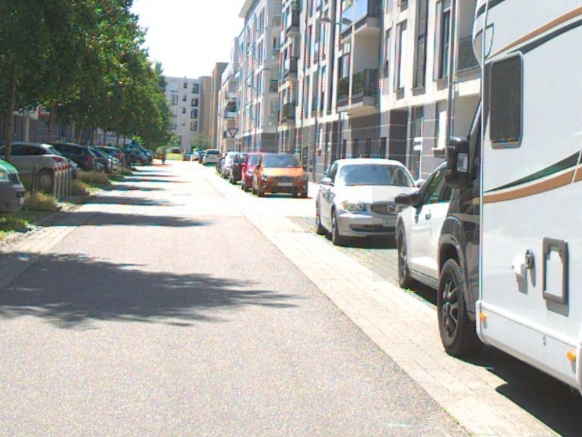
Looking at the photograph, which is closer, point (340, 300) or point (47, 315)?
point (47, 315)

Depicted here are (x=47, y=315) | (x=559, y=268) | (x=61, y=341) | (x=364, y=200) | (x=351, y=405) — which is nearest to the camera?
(x=559, y=268)

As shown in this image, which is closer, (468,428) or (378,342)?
(468,428)

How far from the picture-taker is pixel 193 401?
24.4 feet

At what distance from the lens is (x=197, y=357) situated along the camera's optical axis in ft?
29.6

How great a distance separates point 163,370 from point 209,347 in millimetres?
1082

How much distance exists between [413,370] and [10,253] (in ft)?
33.7

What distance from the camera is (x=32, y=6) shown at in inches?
1135

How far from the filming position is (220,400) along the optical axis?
7.44m

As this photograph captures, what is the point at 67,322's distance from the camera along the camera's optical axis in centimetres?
1068

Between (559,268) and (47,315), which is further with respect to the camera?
(47,315)

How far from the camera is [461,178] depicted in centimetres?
892

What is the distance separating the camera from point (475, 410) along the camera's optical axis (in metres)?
7.56

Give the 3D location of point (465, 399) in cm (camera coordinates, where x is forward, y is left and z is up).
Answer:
(781, -110, -109)

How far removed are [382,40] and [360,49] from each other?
3.92 meters

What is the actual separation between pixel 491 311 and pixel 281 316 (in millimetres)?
3562

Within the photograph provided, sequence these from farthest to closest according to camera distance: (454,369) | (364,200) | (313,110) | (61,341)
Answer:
(313,110) → (364,200) → (61,341) → (454,369)

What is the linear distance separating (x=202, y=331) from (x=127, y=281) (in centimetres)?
417

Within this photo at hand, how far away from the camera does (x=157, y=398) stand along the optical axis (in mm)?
7600

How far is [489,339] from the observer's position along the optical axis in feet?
26.8

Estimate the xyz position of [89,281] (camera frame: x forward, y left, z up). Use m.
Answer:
(13.98, 2.33, -0.69)

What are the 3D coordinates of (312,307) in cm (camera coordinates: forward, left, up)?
(1213, -21, -84)

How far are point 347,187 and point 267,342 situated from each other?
37.2ft
